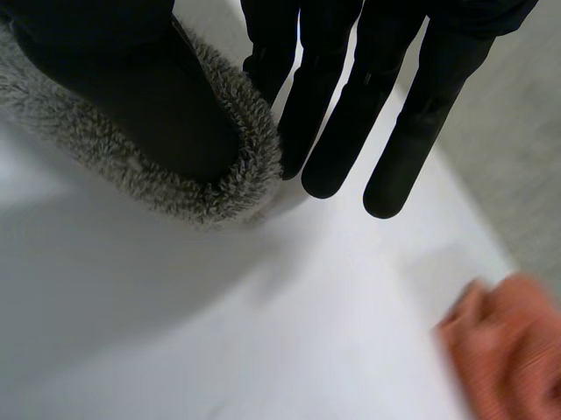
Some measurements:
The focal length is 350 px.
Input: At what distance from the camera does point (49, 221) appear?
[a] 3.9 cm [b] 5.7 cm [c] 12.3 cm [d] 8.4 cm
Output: c
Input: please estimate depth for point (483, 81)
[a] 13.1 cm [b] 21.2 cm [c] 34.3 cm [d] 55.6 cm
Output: d
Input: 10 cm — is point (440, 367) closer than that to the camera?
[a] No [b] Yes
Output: a
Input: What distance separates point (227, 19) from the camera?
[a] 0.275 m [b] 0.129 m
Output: a
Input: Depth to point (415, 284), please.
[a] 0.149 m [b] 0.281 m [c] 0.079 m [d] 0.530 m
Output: b
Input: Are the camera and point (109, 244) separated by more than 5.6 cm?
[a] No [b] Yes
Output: b
